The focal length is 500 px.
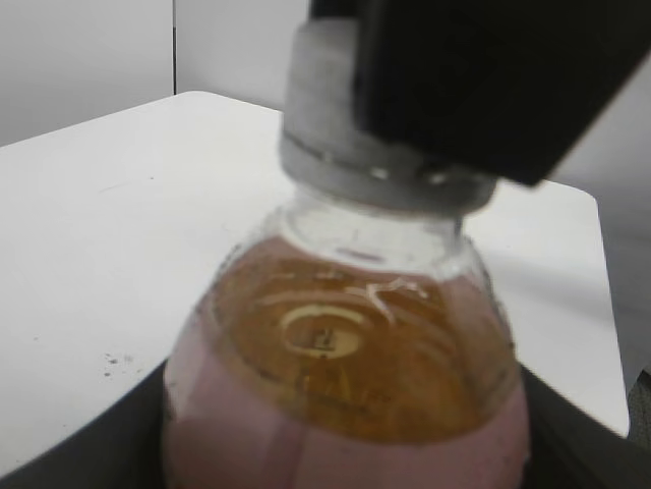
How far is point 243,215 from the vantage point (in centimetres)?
45.4

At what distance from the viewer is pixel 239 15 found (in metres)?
0.706

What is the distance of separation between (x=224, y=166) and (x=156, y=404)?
0.473 metres

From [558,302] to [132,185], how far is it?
38.8 cm

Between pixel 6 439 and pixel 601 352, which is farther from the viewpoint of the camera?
pixel 601 352

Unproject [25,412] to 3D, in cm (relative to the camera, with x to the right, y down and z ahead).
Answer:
(-15.1, 9.3, 25.4)

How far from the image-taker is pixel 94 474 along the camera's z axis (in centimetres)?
6.6

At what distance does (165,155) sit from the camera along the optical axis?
547 mm

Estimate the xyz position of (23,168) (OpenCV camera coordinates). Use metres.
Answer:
(-0.286, -0.056, 0.479)

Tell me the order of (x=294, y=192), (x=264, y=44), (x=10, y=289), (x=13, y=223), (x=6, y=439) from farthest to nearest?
(x=264, y=44)
(x=294, y=192)
(x=13, y=223)
(x=10, y=289)
(x=6, y=439)

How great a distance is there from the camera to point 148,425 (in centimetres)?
7.9

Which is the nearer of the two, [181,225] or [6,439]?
[6,439]

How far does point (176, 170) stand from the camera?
51.8 centimetres

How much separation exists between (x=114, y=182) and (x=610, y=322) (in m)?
0.441

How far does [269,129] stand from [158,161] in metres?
0.168

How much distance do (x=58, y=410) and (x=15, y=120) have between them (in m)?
0.468

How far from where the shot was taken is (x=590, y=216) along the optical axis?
1.754 ft

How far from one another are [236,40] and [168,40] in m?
0.112

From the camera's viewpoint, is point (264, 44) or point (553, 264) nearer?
point (553, 264)

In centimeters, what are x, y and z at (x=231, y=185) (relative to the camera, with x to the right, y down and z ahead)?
(-9.5, -4.2, 50.3)

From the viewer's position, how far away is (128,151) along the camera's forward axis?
1.783 ft

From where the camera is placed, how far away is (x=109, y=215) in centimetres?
42.7

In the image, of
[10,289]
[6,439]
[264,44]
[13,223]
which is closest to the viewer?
[6,439]
